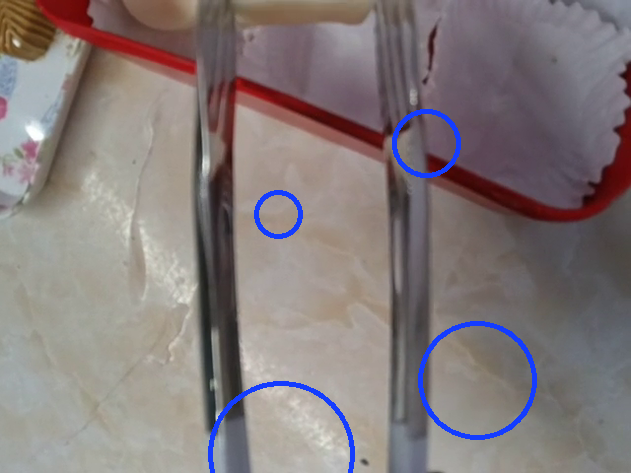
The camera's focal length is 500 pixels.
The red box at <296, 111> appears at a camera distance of 129 millimeters.
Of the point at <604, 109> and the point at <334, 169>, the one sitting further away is the point at <334, 169>.
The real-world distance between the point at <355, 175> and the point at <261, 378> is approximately 87 millimeters.
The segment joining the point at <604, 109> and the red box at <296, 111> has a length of 94 millimeters.
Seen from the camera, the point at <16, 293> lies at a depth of 211 millimeters.
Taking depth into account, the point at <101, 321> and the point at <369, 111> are 139 millimeters apart.
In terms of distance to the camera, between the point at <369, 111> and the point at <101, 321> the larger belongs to the point at <101, 321>.
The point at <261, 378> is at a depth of 194 millimeters.
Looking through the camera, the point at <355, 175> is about 180 millimeters away.
